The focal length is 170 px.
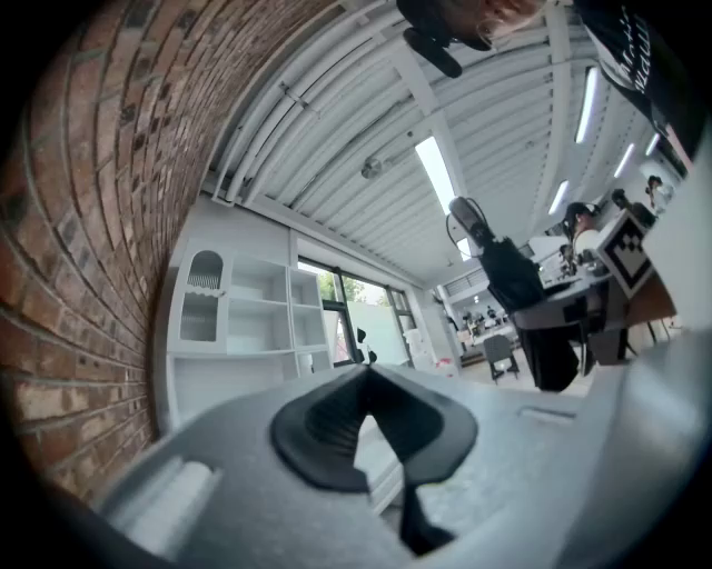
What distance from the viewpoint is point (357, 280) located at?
314.9cm

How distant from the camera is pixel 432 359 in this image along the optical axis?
2752mm

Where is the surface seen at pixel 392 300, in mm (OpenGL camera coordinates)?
(696, -431, -3874)

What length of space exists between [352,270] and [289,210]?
148.4cm

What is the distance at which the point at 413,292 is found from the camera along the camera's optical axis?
4381 mm

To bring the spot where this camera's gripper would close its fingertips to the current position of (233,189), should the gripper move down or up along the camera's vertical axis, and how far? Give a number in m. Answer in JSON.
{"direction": "up", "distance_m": 0.790}

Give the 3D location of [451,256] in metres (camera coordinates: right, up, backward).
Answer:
(2.199, 0.651, -3.859)

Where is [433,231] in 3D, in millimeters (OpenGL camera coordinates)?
(1280, 918, -2833)

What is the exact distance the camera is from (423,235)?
9.425 ft

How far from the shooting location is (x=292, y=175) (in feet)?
4.858

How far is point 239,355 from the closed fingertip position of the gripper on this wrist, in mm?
959

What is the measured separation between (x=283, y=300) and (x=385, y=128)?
172.9 cm

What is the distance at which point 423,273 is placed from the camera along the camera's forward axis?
15.033 ft

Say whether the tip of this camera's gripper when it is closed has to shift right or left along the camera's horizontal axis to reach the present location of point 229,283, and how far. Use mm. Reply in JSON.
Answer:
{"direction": "left", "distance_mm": 756}

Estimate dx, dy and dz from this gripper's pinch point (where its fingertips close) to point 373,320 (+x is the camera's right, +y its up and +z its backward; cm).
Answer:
(18.6, -63.6, -284.4)

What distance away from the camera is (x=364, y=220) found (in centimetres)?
230.9

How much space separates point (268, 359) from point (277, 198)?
164.2cm

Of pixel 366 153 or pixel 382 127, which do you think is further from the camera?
pixel 366 153

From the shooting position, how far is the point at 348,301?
265.3 centimetres

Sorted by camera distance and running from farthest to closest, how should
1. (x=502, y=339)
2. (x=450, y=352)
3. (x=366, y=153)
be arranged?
1. (x=450, y=352)
2. (x=502, y=339)
3. (x=366, y=153)

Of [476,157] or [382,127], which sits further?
[476,157]

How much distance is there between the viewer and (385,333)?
3.085m

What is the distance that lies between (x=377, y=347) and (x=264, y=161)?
2.825 m

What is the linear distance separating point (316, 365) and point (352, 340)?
1.056 m

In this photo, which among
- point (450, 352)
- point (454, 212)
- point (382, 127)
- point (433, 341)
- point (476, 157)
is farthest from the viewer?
point (433, 341)

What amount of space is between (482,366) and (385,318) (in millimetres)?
2560

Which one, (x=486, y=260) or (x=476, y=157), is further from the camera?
(x=476, y=157)
